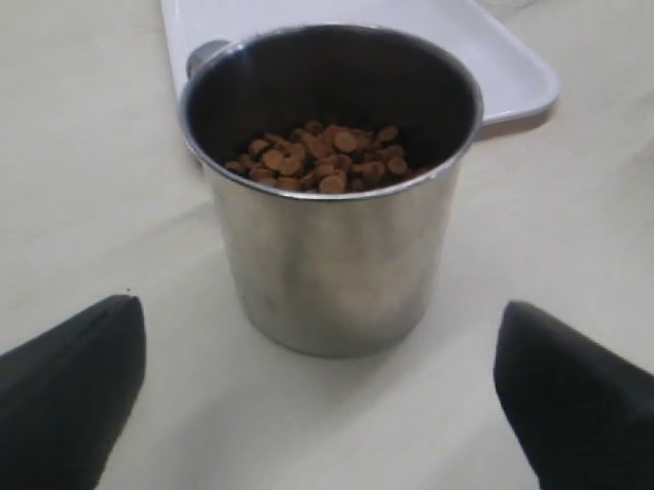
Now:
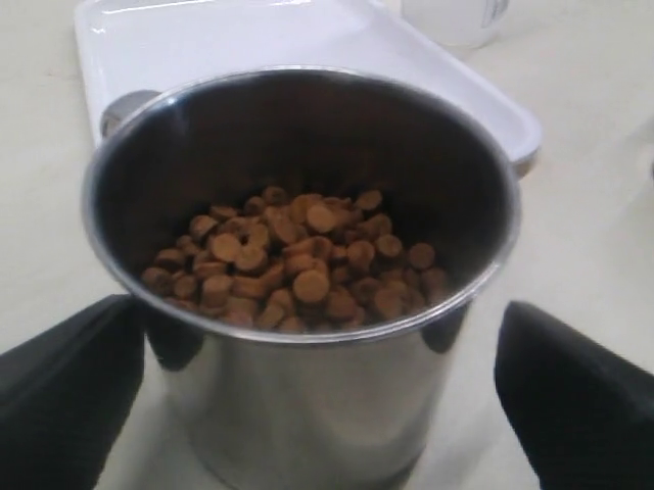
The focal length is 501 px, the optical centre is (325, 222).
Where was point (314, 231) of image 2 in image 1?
[339, 150]
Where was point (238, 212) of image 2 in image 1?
[285, 139]
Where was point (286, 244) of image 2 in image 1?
[317, 158]
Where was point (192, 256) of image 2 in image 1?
[249, 168]
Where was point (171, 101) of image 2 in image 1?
[239, 47]
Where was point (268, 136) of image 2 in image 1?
[309, 78]
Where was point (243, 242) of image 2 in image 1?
[286, 156]
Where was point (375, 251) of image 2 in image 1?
[385, 169]
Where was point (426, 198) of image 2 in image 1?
[429, 130]
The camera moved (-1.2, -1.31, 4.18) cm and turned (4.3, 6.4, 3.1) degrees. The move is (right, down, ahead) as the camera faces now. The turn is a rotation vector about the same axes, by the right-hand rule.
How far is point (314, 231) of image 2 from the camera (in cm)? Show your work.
In image 1: (339, 150)
Lens distortion: small
Corrected for the turn = (339, 150) rotated by (-4.3, -6.4, -3.1) degrees = (280, 189)
Shift in y = 189 - 231 = -42 px
Pixels from centre = 189 - 222 = -33 px
Depth = (focal length * move down - pixels from centre * move ahead) / shift = (501 * (-1.31) - (-33) * 4.18) / (-42) = (-656.31 - (-137.94)) / (-42) = -518.37 / (-42) = 12.3 cm
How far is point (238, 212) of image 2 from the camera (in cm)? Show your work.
In image 1: (285, 139)
Lens distortion: small
Corrected for the turn = (285, 139) rotated by (-4.3, -6.4, -3.1) degrees = (225, 180)
Shift in y = 180 - 212 = -32 px
Pixels from centre = 180 - 222 = -42 px
Depth = (focal length * move down - pixels from centre * move ahead) / shift = (501 * (-1.31) - (-42) * 4.18) / (-32) = (-656.31 - (-175.56)) / (-32) = -480.75 / (-32) = 15.0 cm
